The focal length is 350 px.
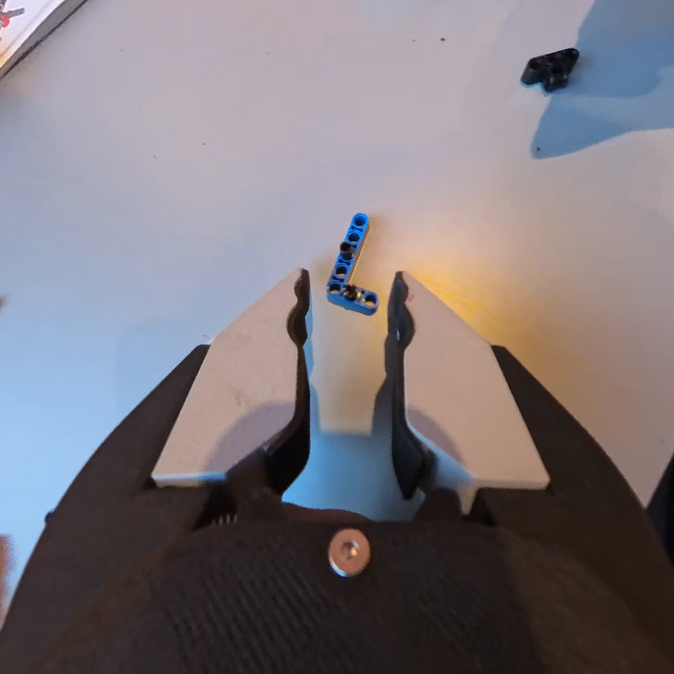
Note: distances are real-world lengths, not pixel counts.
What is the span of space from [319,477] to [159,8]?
260 millimetres

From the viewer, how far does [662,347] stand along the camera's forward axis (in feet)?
0.442

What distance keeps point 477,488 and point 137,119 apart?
0.733 ft

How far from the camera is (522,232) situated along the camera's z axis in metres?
0.147

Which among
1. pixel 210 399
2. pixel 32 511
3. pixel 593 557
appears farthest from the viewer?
pixel 32 511

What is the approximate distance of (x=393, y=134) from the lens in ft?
0.524

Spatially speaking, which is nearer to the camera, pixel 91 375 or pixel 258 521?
pixel 258 521

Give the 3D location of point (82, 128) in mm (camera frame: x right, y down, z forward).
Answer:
(-133, -111, 183)

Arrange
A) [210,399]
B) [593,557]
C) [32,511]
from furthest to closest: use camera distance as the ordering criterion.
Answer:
[32,511] → [210,399] → [593,557]

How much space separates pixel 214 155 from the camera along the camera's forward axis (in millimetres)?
171

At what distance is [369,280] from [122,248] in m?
0.121

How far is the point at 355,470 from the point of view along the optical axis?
147 mm

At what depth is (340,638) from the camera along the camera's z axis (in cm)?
4.6

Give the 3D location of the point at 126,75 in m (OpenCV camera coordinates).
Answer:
(-0.113, -0.143, 0.183)

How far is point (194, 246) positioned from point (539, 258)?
0.515ft

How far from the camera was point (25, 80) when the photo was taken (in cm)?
19.1

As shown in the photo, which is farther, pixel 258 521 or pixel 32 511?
pixel 32 511

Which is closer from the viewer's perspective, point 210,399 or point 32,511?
point 210,399

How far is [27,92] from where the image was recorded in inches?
7.48

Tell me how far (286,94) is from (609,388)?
0.199 metres

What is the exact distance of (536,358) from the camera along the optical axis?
14.1 cm

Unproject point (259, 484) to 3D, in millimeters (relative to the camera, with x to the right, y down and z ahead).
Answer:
(-14, 27, 71)

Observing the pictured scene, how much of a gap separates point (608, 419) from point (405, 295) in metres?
0.097
